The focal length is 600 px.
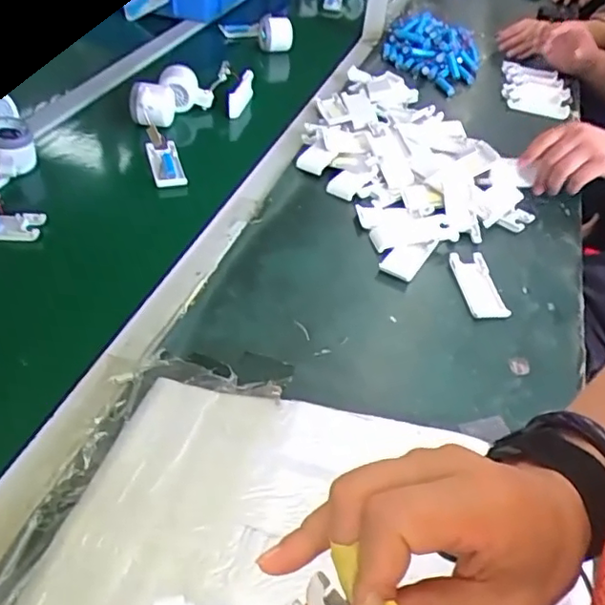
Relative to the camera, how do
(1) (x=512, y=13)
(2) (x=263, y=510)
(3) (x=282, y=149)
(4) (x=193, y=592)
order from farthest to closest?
(1) (x=512, y=13), (3) (x=282, y=149), (2) (x=263, y=510), (4) (x=193, y=592)

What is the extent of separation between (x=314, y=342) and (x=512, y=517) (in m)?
0.404

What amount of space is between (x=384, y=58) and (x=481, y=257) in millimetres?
579

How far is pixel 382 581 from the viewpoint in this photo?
0.668 feet

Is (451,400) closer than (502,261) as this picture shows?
Yes

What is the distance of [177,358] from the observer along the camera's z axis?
57.1 centimetres

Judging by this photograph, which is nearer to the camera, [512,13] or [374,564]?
[374,564]

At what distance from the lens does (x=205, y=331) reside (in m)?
0.609

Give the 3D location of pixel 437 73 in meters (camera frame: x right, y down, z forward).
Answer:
(0.250, -0.424, 1.116)

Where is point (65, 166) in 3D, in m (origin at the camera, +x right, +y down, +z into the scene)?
(-0.347, -0.199, 0.880)

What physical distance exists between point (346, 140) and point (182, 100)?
26.2cm

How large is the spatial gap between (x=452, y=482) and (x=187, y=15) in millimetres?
1150

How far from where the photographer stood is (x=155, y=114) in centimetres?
87.8

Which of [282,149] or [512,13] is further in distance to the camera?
[512,13]

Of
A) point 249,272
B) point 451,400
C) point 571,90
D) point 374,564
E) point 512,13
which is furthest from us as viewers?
point 512,13

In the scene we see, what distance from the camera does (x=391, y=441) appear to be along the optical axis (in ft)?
1.683

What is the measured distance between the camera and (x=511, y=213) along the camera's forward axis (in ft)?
2.604

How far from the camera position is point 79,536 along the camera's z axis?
1.405 ft

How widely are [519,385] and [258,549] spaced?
0.310m

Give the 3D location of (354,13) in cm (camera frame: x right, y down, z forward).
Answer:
(12.0, -66.4, 138.5)

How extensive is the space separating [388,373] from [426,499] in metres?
0.383

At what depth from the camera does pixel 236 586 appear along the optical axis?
0.413 metres

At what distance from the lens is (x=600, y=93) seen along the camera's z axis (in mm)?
1221
